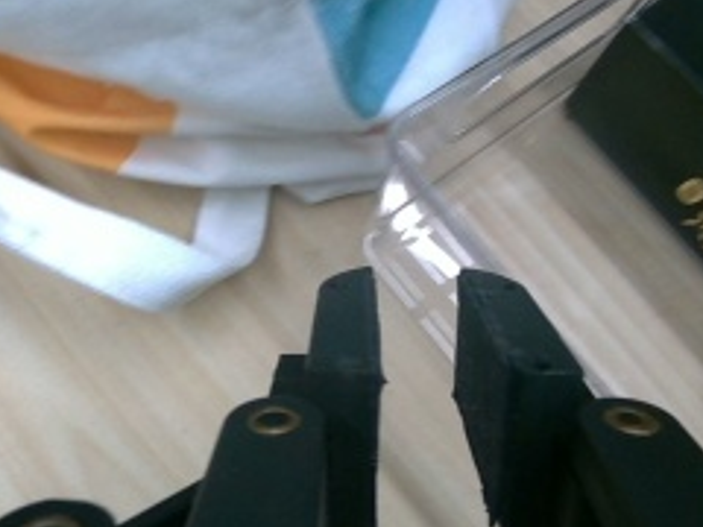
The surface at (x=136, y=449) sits 19.7cm from the camera.
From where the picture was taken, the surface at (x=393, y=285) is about 22.4cm away.
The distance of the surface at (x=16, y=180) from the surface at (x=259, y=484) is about 16.0cm.
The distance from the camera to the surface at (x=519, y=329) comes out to 8.4cm.
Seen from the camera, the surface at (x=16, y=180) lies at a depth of 18.6cm.
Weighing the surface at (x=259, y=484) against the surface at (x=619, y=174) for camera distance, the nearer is the surface at (x=259, y=484).
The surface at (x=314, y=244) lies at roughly 22.5cm from the camera.
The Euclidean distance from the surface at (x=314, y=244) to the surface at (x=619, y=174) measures 12.3cm.
